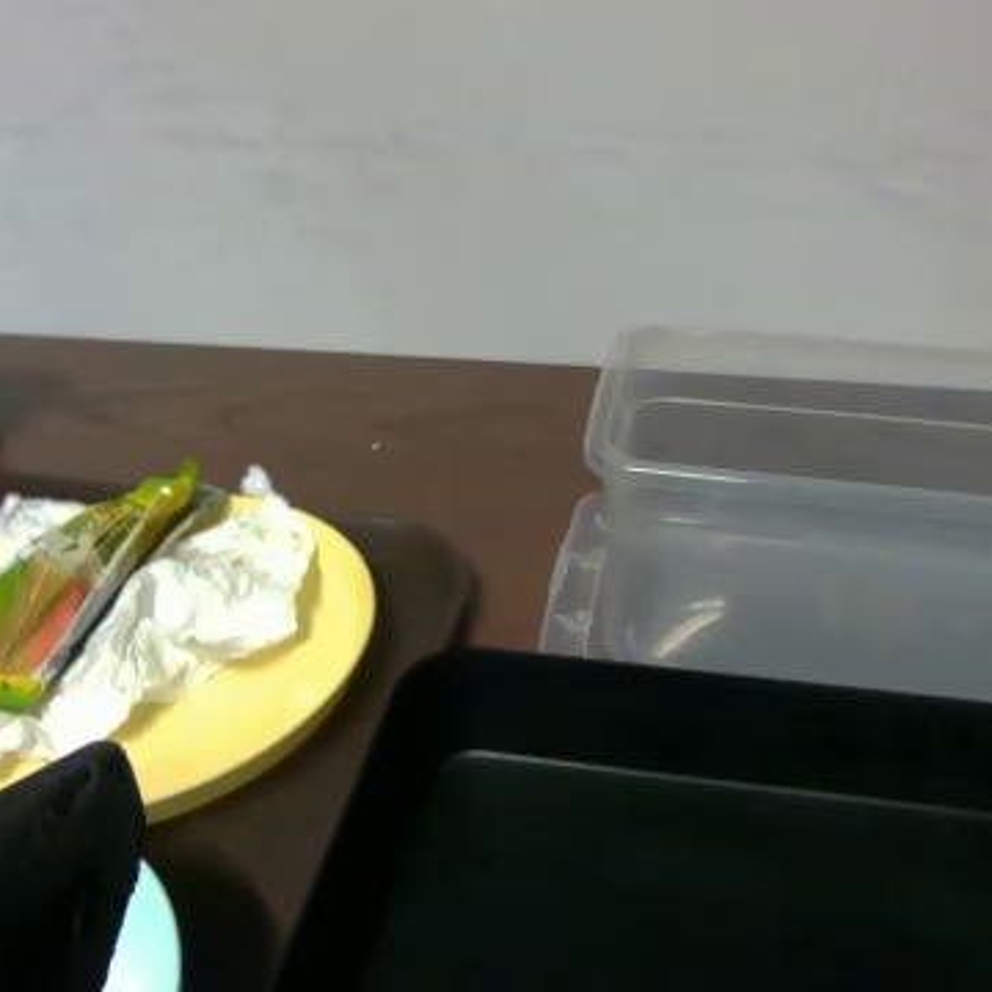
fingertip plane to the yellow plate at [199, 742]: 174 millimetres
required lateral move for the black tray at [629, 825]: Right
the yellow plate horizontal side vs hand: Left
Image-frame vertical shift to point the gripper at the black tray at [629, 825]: Down
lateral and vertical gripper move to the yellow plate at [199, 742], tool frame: 128 millimetres to the left; 138 millimetres down
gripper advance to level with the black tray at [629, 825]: 149 millimetres
